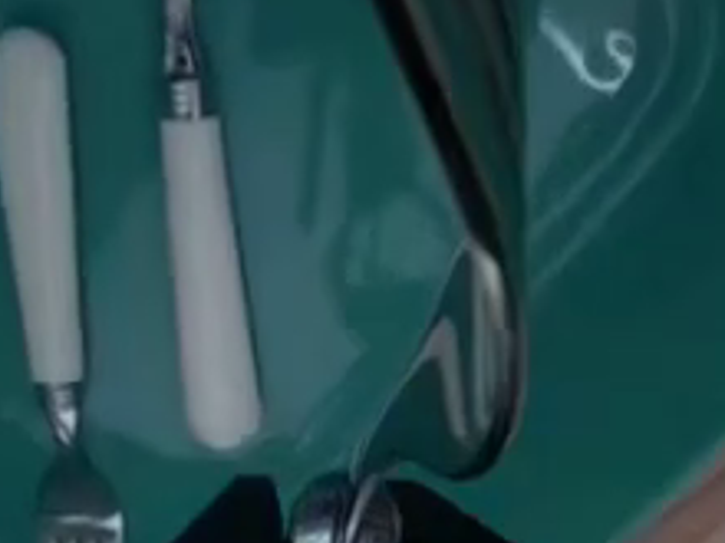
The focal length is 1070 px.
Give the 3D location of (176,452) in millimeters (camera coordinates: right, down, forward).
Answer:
(-49, 48, 275)

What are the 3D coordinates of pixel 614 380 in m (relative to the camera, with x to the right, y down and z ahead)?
(0.051, 0.022, 0.222)

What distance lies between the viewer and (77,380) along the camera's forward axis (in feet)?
0.852

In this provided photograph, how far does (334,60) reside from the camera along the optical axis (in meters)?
0.240

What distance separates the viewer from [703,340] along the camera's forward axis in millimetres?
207

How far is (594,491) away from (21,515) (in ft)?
0.513

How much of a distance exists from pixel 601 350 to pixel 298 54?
92mm

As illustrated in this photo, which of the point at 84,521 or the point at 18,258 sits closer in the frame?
the point at 18,258

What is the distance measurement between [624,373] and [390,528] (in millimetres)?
137

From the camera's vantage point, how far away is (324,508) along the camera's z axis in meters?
0.095

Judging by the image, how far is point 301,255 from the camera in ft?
0.842

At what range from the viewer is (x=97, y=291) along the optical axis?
257 millimetres

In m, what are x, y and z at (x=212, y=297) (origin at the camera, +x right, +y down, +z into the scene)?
(-0.036, 0.006, 0.253)

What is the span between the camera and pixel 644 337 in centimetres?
22.3

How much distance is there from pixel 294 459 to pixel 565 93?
0.370 ft

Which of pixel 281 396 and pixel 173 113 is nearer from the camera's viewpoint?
pixel 173 113

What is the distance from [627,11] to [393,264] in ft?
0.246

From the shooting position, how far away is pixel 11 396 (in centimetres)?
26.7

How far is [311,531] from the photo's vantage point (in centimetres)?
9.3

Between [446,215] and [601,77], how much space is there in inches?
1.78
